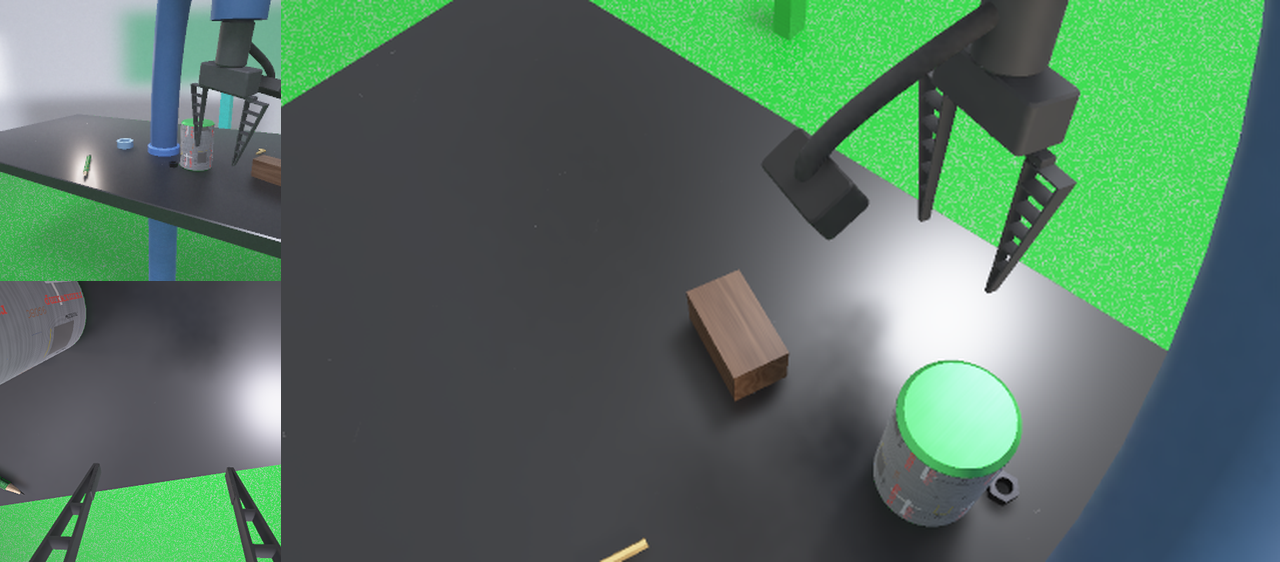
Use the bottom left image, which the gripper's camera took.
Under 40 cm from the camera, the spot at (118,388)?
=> yes
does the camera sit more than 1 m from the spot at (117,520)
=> yes
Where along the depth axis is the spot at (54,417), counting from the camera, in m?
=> Estimated at 0.254 m.
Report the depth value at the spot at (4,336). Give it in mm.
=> 113 mm from the camera.
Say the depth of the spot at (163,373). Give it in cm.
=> It's roughly 19.3 cm from the lens.
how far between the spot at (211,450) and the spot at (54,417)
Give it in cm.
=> Somewhere around 16.3 cm.
